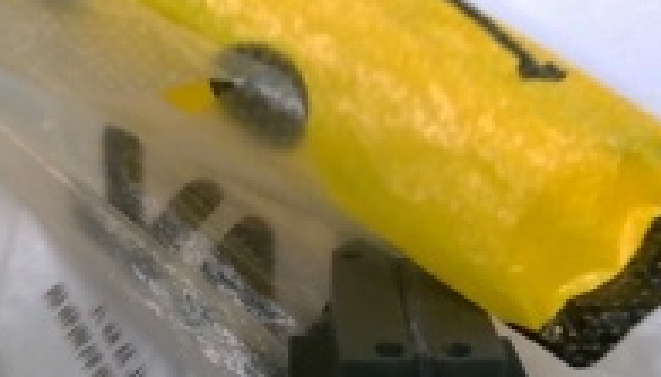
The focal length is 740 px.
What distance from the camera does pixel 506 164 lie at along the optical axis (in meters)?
0.08

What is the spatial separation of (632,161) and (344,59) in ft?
0.14

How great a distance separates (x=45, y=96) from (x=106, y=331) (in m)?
0.04

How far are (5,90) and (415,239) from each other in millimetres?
66

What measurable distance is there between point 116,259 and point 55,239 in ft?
0.03

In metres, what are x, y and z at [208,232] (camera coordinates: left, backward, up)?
(0.017, -0.104, -0.006)

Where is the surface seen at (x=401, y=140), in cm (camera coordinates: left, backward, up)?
(-1.0, -10.4, 0.6)

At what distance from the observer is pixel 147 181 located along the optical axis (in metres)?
0.11

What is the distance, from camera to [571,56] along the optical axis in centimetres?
12.9

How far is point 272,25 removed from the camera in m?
0.11

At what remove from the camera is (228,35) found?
4.22 inches

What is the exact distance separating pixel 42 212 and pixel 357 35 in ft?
0.17

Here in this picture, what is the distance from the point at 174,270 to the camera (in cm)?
10.3

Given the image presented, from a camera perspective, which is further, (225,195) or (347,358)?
(225,195)

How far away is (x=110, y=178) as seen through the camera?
10.7 centimetres

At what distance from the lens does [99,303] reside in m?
0.10

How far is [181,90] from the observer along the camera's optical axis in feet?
0.31

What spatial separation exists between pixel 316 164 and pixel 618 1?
7.4cm

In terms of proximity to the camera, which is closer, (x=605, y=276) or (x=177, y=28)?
(x=605, y=276)

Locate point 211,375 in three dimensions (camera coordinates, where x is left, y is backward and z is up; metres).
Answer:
(0.016, -0.097, -0.025)

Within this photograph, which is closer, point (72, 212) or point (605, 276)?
point (605, 276)
